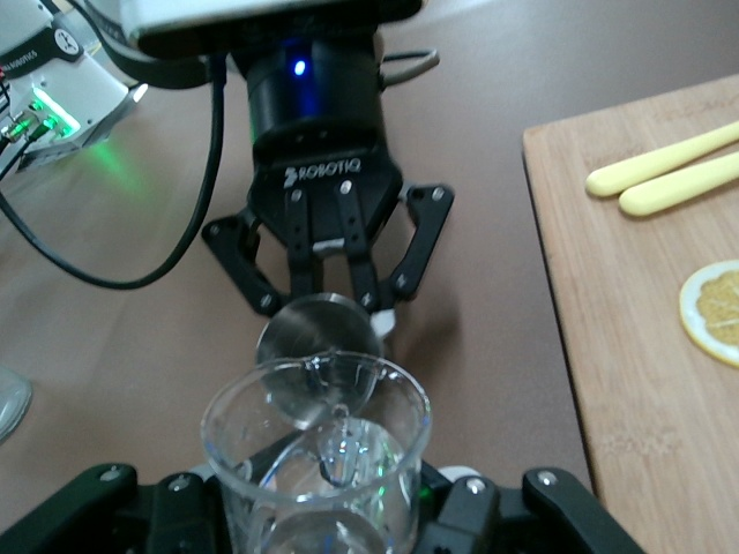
closer one (the spot at [612, 342], the spot at [424, 364]) ... spot at [612, 342]
the spot at [112, 44] distance to camera (centimeters) ... 24
the spot at [261, 283] depth from viewpoint (centimeters) ... 21
camera-to-spot at [116, 450] distance (centimeters) ... 32
